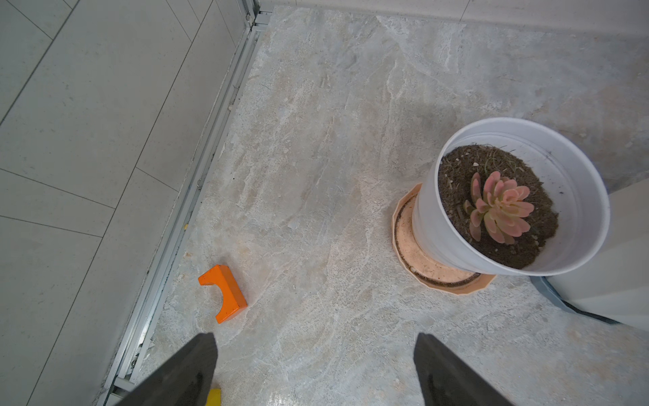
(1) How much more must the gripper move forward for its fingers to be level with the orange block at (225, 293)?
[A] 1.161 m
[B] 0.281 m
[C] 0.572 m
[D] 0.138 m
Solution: D
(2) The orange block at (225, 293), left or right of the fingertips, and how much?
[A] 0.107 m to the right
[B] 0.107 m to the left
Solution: B
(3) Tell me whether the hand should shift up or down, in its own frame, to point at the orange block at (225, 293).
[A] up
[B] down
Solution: B
